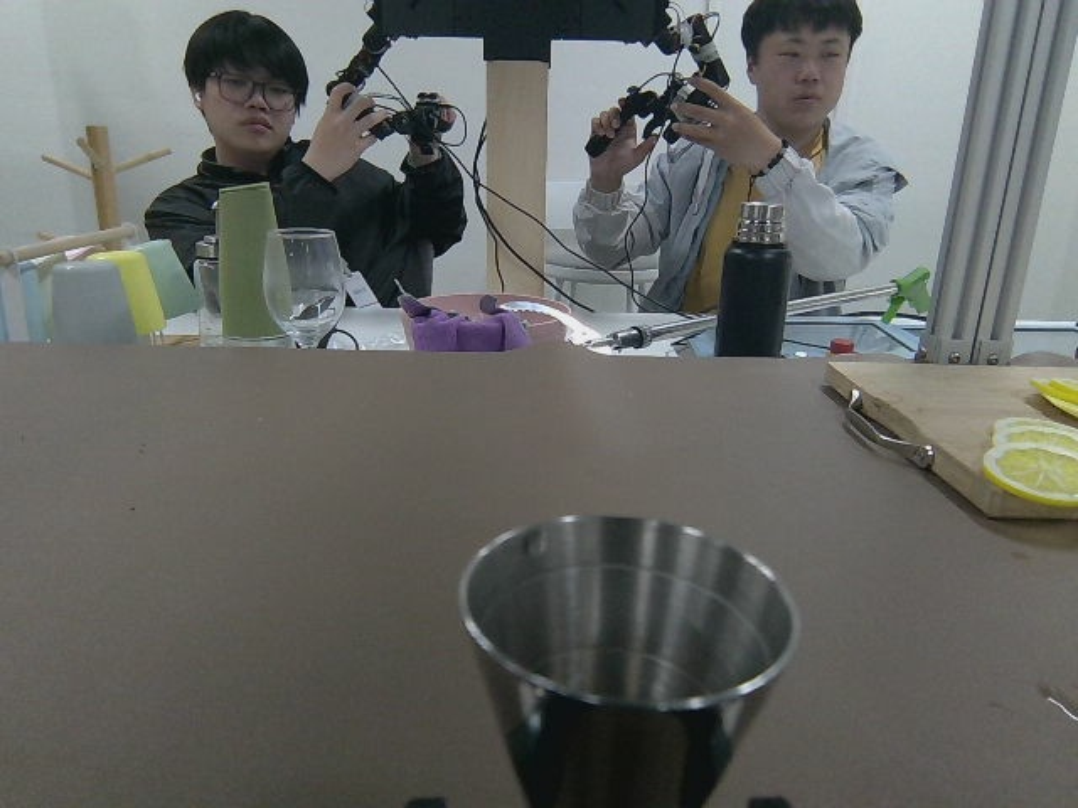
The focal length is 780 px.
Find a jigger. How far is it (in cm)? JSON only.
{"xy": [625, 647], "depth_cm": 17.9}
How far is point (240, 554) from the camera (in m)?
0.348
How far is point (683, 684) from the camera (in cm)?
16.9
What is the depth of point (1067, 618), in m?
0.313
